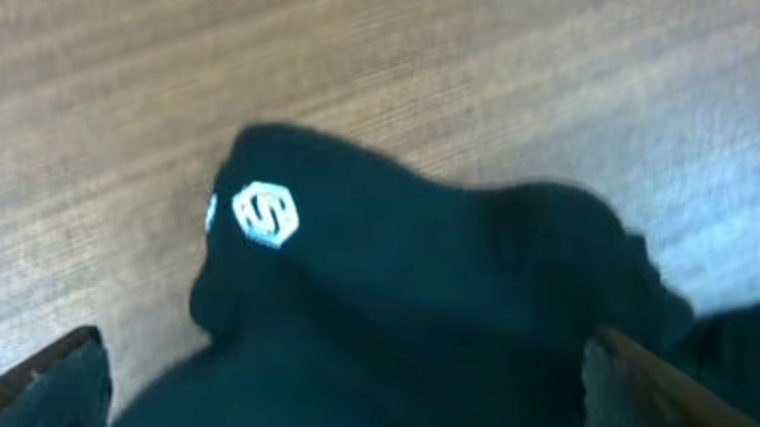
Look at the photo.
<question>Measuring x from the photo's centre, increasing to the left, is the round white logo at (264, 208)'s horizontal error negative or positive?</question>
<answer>positive</answer>
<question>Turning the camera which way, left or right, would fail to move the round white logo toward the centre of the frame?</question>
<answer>right</answer>
